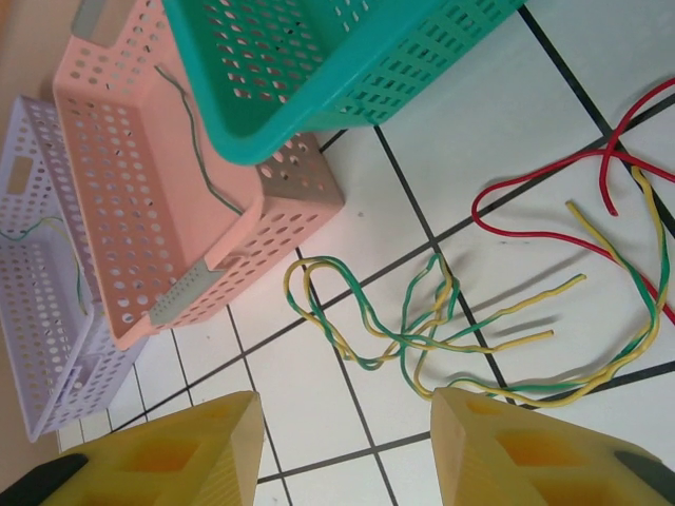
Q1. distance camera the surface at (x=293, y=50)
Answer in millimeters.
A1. 262 mm

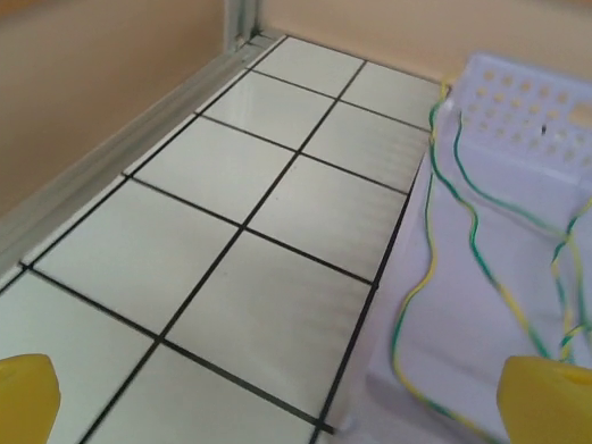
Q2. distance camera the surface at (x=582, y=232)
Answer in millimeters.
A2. 361 mm

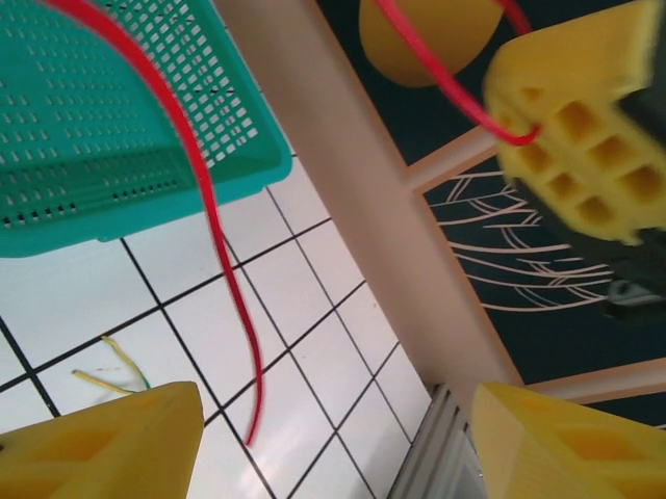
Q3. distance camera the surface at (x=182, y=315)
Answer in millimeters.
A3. 350 mm

